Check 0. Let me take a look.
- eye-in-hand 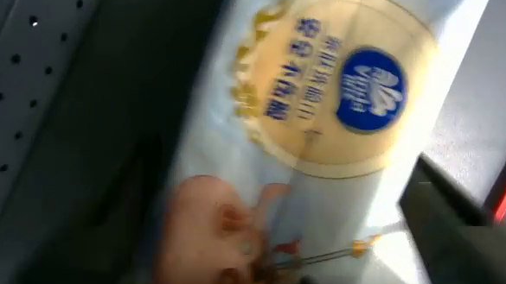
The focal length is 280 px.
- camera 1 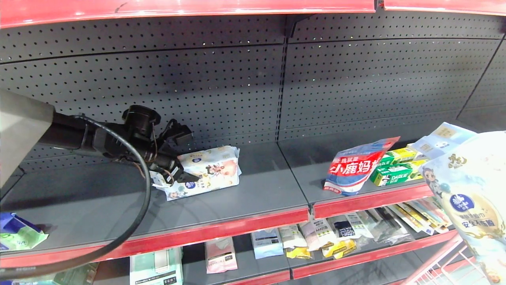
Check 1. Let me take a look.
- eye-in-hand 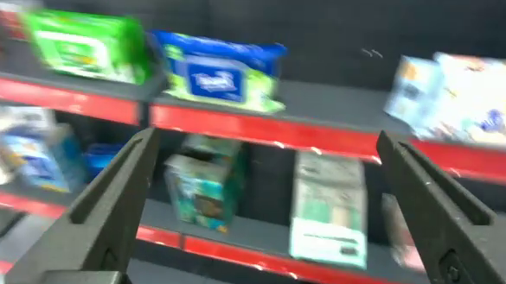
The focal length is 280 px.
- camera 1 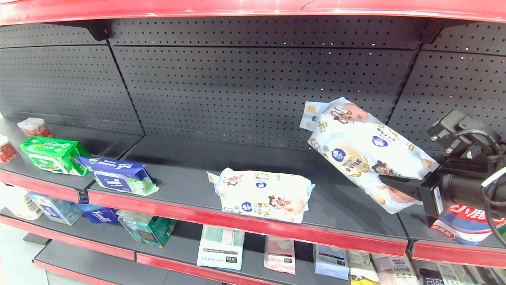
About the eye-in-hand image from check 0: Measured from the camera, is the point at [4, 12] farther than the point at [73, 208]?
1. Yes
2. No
2.
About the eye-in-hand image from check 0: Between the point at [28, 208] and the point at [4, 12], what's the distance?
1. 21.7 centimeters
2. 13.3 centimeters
2.
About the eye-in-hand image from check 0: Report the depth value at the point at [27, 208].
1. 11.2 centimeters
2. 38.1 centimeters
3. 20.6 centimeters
3.
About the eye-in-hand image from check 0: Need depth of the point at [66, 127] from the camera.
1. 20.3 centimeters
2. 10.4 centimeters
1.
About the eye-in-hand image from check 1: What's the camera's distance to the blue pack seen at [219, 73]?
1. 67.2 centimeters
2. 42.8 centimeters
2.
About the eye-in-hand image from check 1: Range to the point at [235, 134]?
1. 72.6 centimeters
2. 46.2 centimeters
2.
